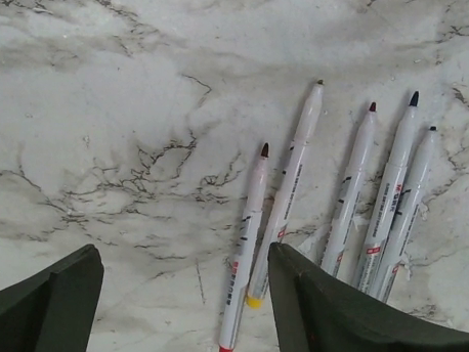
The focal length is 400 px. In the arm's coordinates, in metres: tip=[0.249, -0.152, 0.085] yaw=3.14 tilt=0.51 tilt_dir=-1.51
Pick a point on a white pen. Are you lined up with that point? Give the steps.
White pen: at (275, 229)
Spot straight below the gripper: (193, 189)
Error right in the picture ≈ 0.043 m
Error up in the picture ≈ -0.019 m
Picture right, in the arm's axes = (cos(yaw), sin(yaw)) = (cos(3.14), sin(3.14)) = (-1.000, 0.002)
Picture up, in the arm's axes = (-sin(yaw), cos(yaw)) = (-0.002, -1.000)
Move = error right × picture right + error up × picture up = 0.043 × (-1.000, 0.002) + (-0.019) × (-0.002, -1.000) = (-0.043, 0.019) m
Goal = tip + move = (0.249, -0.152) + (-0.043, 0.019) = (0.206, -0.133) m
Length of the move = √((-0.043)² + 0.019²) = 0.047 m
Lined up (within 0.02 m)? 0.047 ≥ 0.02, so no
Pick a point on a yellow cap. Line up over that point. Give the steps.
Yellow cap: at (255, 303)
Spot straight below the gripper: (193, 189)
Error right in the picture ≈ 0.035 m
Error up in the picture ≈ -0.066 m
Picture right, in the arm's axes = (cos(yaw), sin(yaw)) = (cos(3.14), sin(3.14)) = (-1.000, 0.002)
Picture up, in the arm's axes = (-sin(yaw), cos(yaw)) = (-0.002, -1.000)
Move = error right × picture right + error up × picture up = 0.035 × (-1.000, 0.002) + (-0.066) × (-0.002, -1.000) = (-0.035, 0.066) m
Goal = tip + move = (0.249, -0.152) + (-0.035, 0.066) = (0.214, -0.086) m
Length of the move = √((-0.035)² + 0.066²) = 0.075 m
Lined up already (within 0.02 m)? 0.075 ≥ 0.02, so no
